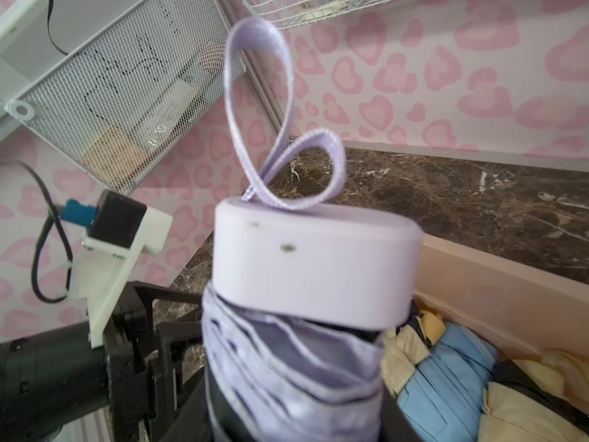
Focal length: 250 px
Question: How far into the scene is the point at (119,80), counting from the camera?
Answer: Looks like 35.8 cm.

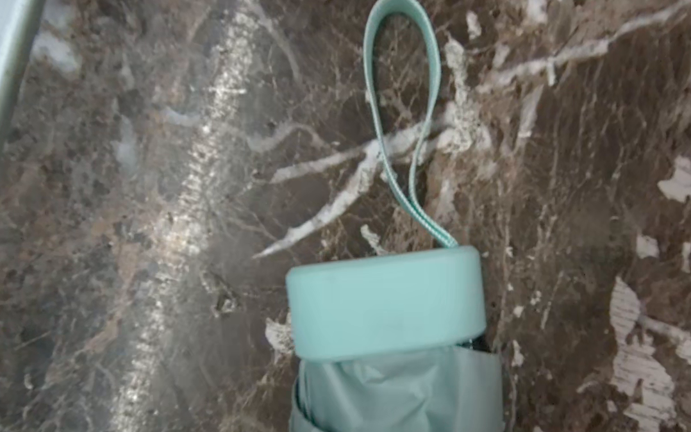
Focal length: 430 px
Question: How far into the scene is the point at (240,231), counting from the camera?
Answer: Looks like 14.0 cm.

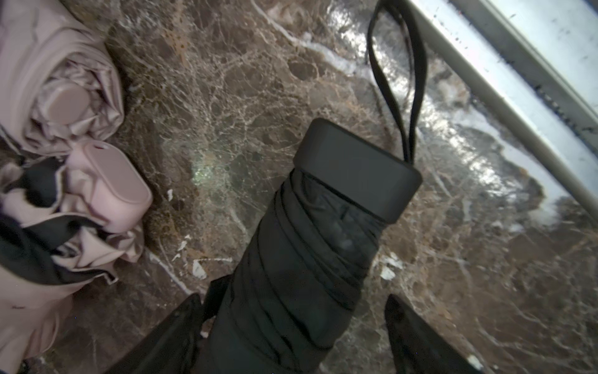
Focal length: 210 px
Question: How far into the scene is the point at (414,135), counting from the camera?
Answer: Looks like 10.2 cm.

